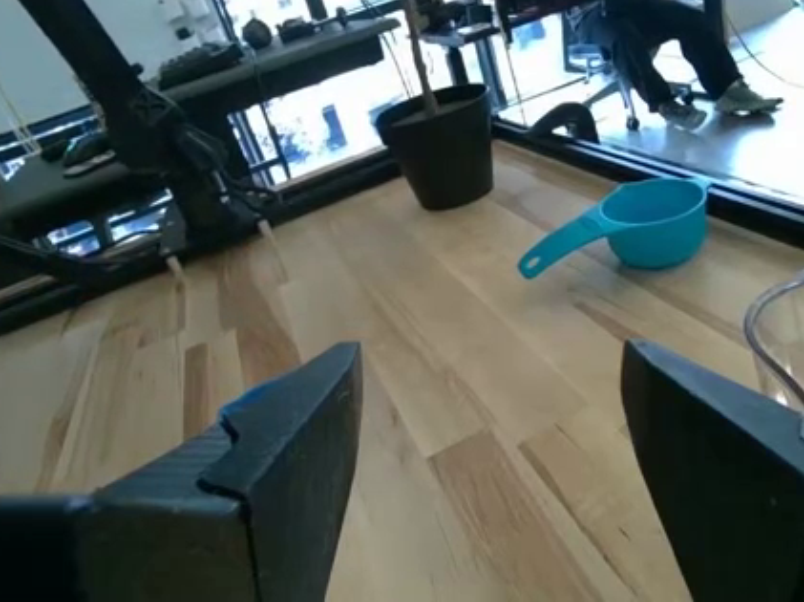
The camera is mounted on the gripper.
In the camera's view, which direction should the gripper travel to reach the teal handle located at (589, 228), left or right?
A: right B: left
A
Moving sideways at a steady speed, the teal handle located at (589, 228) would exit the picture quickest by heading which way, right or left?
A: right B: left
A
